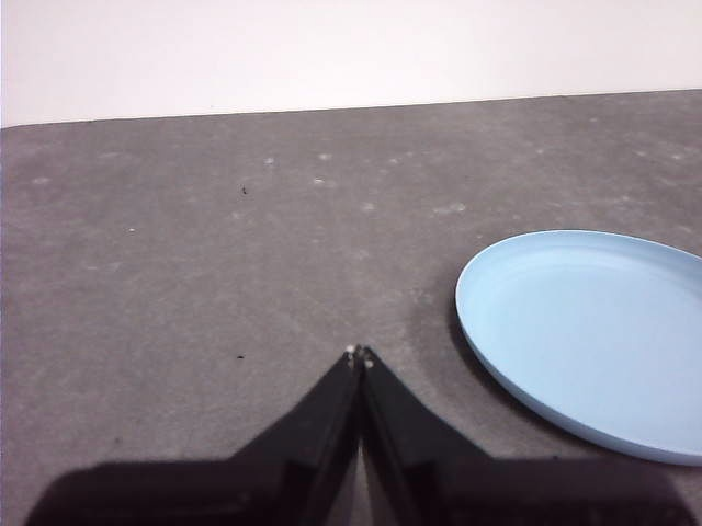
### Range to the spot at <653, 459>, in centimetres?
22.8 centimetres

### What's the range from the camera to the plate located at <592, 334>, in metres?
0.309 metres

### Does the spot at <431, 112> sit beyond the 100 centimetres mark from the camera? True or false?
false

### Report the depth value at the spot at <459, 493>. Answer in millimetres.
52 millimetres

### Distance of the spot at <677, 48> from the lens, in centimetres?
79.8 centimetres

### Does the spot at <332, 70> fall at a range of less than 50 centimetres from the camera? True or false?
false

